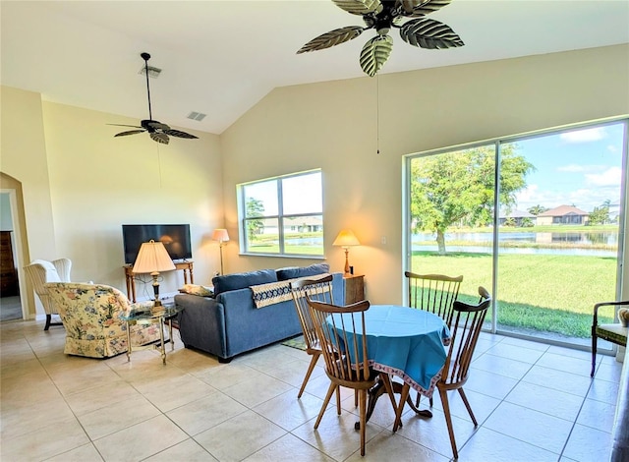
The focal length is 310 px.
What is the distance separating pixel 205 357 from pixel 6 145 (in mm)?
4545

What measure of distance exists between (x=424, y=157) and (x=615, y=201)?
2059 millimetres

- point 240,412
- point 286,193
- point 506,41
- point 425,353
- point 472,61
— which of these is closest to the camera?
point 425,353

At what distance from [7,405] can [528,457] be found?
151 inches

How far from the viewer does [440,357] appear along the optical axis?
1.88 metres

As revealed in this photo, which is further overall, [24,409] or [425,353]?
[24,409]

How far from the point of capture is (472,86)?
12.3 ft

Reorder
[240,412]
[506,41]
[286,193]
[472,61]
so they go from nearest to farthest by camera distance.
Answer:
[240,412]
[506,41]
[472,61]
[286,193]

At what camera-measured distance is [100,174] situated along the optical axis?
5.70 m

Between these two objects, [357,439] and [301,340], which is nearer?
[357,439]

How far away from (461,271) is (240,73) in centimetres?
463

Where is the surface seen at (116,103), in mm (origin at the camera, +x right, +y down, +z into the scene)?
(-3504, -2252, 5496)

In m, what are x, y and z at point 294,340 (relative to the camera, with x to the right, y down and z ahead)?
(-0.25, 1.33, 3.78)

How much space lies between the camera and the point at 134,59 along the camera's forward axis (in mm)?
4586

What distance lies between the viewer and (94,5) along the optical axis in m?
3.37

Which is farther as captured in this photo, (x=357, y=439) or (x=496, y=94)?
(x=496, y=94)

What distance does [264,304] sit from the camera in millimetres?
3387

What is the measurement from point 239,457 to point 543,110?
4183 mm

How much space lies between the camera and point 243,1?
2.98m

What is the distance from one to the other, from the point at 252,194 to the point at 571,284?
18.7 feet

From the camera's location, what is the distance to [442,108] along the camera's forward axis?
401 centimetres

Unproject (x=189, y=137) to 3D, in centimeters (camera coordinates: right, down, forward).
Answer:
(-177, -133, 439)

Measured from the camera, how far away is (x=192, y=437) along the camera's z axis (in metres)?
2.07
